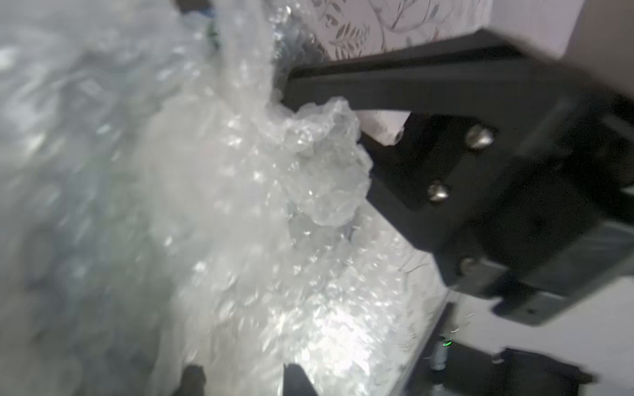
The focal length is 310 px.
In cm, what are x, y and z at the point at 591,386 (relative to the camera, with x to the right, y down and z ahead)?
(28.6, 19.0, 38.5)

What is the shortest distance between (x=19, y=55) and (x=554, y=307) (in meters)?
0.165

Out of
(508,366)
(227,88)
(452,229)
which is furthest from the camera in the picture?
(508,366)

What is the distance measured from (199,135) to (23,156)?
0.146 feet

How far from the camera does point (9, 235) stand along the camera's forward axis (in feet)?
0.185

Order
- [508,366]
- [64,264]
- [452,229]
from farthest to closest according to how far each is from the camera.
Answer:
[508,366] > [452,229] > [64,264]

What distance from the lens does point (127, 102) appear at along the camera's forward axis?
0.073 meters

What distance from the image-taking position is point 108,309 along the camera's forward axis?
0.076m

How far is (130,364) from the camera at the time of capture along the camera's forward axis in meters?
0.083

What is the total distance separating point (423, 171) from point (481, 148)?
0.065ft

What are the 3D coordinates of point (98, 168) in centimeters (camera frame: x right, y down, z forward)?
(-5.7, -0.7, 7.0)

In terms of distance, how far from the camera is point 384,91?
10.5 centimetres

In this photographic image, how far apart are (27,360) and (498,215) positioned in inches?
5.46

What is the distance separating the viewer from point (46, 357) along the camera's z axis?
0.211 ft

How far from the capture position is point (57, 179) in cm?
6.3

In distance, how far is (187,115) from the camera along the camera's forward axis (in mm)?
86

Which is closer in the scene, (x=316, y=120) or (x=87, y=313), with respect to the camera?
(x=87, y=313)

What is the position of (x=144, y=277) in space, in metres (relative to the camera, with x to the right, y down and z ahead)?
(-0.053, 0.023, 0.084)

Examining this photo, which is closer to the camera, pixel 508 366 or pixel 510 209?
pixel 510 209

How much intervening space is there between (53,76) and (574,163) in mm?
135

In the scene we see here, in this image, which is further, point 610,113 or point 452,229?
point 452,229

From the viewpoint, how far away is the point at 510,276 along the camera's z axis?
0.114 metres

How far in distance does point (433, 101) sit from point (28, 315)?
124 mm
